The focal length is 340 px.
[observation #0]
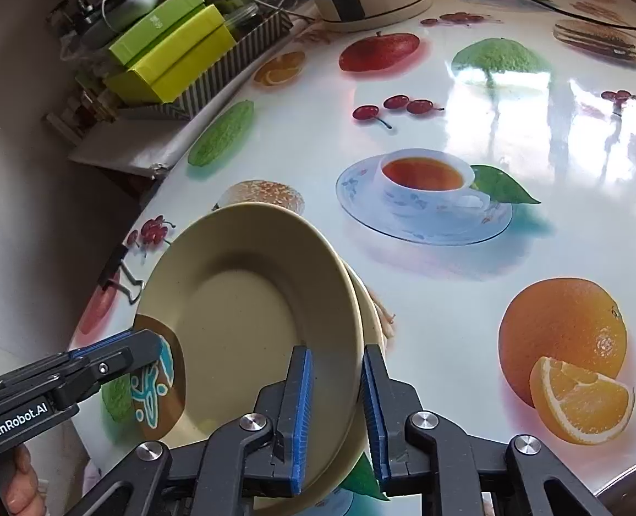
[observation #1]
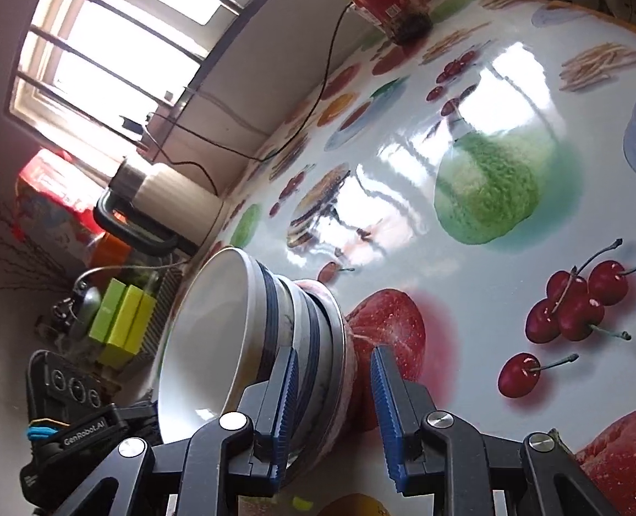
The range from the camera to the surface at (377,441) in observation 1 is 147 mm.
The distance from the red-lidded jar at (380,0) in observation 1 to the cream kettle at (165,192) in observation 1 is 480 mm.
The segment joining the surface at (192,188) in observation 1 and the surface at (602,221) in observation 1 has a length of 642 mm.
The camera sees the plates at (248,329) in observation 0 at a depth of 157 mm.
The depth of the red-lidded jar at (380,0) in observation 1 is 328 mm.
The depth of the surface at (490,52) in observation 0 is 224 mm.
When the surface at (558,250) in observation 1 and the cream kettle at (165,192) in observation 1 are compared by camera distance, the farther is the cream kettle at (165,192) in observation 1.
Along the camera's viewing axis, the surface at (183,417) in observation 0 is 158 mm out.
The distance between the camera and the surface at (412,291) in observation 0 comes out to 161 mm.
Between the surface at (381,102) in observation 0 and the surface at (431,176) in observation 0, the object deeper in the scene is the surface at (381,102) in observation 0.
